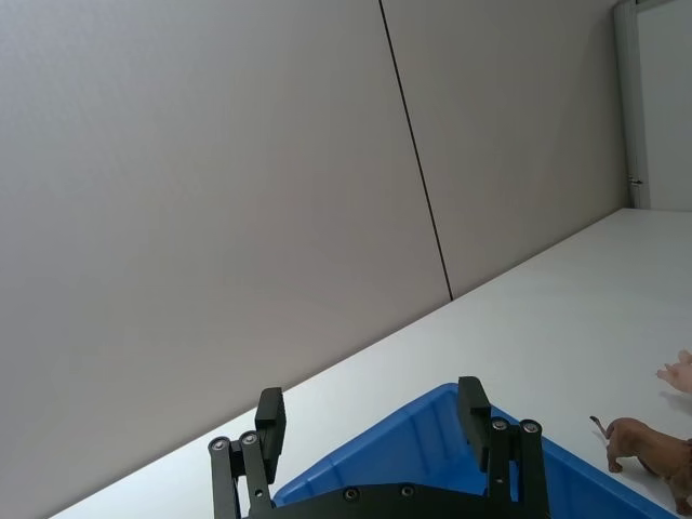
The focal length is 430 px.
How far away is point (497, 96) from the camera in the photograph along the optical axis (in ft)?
2.08

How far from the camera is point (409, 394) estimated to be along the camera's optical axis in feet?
1.54

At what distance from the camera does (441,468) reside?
1.169 feet

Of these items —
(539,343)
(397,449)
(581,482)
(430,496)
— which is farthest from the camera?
(539,343)

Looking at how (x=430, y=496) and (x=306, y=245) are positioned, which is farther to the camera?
(x=306, y=245)

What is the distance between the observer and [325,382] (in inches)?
20.83

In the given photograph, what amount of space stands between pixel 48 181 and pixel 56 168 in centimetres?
1.5

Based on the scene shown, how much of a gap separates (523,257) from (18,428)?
2.313 ft

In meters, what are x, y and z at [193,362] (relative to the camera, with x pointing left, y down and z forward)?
(0.176, 0.125, 0.483)

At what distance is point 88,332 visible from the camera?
42.8 centimetres

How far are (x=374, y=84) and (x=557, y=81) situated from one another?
0.34 meters

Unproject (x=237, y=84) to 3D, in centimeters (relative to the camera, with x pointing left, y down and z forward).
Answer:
(12.2, -18.5, 46.7)

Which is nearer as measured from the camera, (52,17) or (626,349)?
(52,17)

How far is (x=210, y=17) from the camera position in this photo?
44.5 cm

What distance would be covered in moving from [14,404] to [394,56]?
0.57m

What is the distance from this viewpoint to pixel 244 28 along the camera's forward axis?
46.3 cm

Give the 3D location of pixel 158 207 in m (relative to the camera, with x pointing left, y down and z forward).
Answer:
(0.199, -0.048, 0.446)

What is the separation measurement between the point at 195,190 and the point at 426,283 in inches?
13.59

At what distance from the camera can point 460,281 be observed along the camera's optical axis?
0.66 metres

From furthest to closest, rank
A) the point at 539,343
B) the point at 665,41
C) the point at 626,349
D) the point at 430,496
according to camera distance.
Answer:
1. the point at 665,41
2. the point at 539,343
3. the point at 626,349
4. the point at 430,496

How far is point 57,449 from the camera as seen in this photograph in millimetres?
429

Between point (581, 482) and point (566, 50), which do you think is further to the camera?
point (566, 50)

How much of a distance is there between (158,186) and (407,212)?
318 mm
